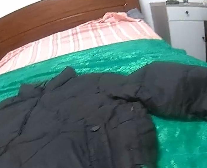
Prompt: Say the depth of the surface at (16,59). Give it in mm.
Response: ~1638 mm.

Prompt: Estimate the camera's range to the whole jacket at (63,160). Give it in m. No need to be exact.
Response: ~0.21 m.

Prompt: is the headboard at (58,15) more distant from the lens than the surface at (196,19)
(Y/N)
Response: Y.

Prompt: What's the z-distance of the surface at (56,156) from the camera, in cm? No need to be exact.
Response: ~22 cm.

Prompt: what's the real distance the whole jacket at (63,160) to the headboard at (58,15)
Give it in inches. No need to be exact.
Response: ~80 in.

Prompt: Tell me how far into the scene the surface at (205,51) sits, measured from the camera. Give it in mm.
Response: ~1774 mm.

